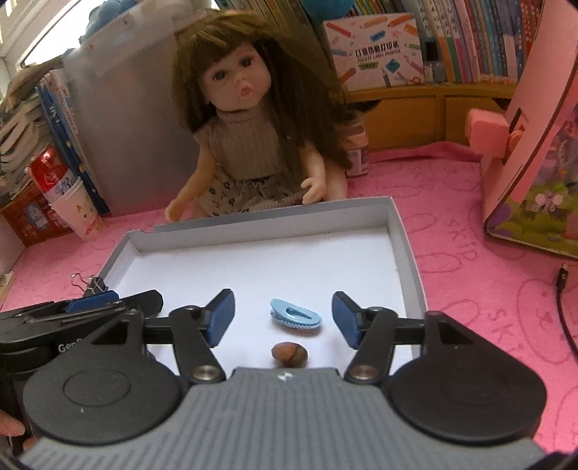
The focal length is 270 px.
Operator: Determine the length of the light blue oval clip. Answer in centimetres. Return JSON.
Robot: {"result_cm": 3.6}
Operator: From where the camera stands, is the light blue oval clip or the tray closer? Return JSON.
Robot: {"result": "light blue oval clip"}
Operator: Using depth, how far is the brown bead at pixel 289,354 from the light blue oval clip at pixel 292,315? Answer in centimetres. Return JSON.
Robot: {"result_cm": 3.2}
